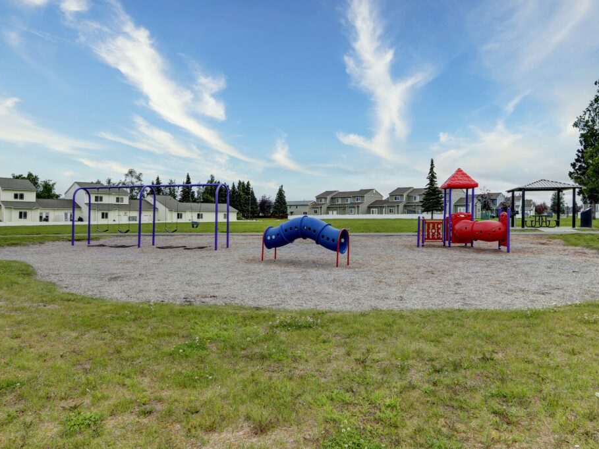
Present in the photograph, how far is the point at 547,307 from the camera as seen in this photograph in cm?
657

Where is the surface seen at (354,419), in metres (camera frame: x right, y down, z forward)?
(0.47, 1.68, 3.12)

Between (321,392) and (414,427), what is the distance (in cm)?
96

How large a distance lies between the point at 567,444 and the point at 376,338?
2.52 meters

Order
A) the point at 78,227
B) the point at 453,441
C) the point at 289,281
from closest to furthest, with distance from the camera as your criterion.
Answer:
1. the point at 453,441
2. the point at 289,281
3. the point at 78,227

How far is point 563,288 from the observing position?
843 centimetres

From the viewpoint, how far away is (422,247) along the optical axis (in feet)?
59.6

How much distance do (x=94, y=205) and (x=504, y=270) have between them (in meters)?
66.1

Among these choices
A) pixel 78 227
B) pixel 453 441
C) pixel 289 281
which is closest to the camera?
pixel 453 441

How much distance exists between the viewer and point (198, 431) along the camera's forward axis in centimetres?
305

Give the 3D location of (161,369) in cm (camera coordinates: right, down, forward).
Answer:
(-157, 165, 420)

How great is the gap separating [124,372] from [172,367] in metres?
0.50

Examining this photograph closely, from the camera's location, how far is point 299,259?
14.3 m

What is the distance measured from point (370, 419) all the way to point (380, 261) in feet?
35.5

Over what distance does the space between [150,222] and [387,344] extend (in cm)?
6567

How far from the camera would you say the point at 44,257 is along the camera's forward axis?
15506 mm

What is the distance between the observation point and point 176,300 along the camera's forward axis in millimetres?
7684

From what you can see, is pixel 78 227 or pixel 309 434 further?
pixel 78 227

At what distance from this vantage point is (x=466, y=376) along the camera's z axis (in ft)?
12.7

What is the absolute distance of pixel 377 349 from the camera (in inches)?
183

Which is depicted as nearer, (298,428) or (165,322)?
(298,428)

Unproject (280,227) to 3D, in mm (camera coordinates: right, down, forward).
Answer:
(-704, 119, 13741)

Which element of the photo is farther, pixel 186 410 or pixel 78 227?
pixel 78 227
